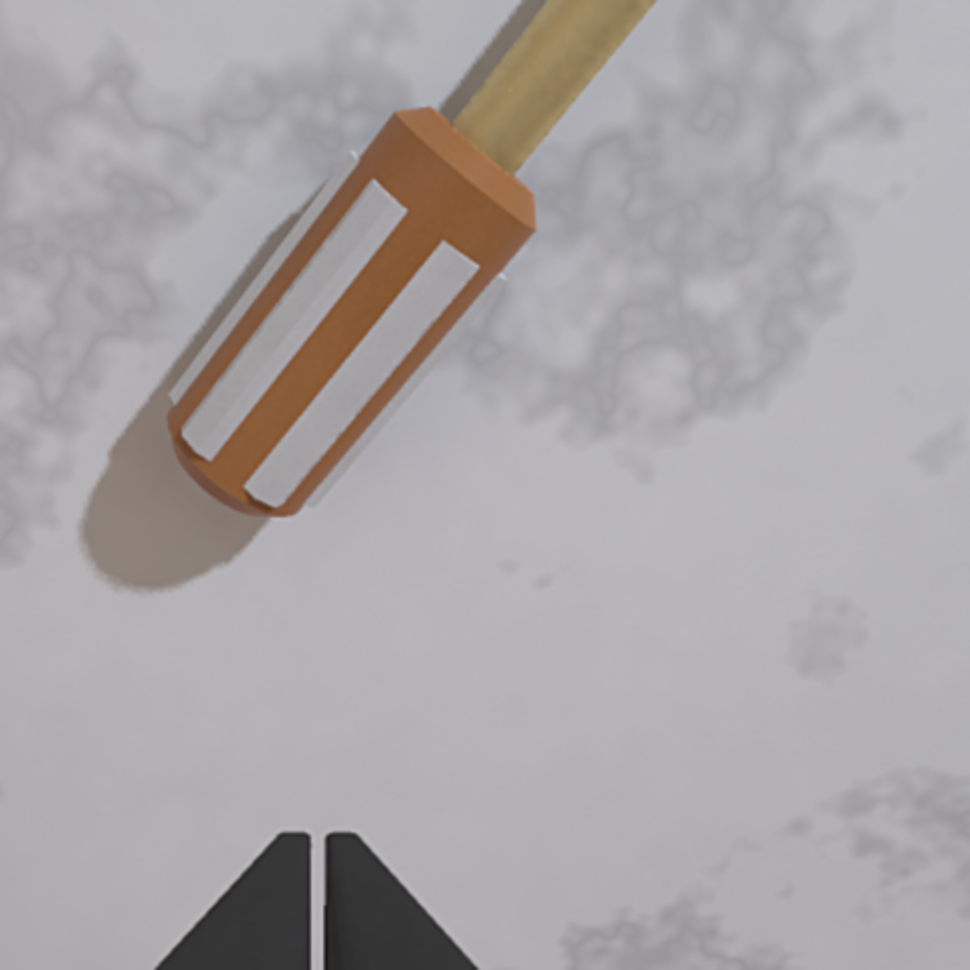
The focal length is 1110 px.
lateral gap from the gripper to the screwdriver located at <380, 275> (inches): 0.3 right
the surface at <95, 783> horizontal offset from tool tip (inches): 1.5 left
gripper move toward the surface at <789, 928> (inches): 3.3 right; 3.5 down; 3.3 forward
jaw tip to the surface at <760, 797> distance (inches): 5.0
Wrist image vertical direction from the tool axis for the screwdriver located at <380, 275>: up
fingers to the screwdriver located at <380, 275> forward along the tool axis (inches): 2.4
